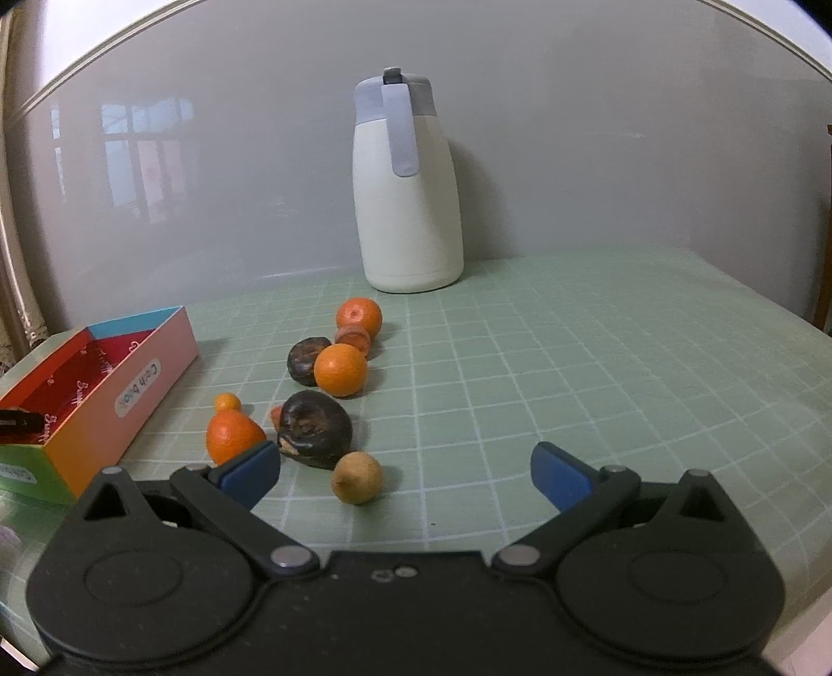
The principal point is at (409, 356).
**Question:** Estimate the offset from the camera to the grey lid in inches, expressed along x forward, y left, z up.
**Answer:** 13.9, 1.6, 10.8

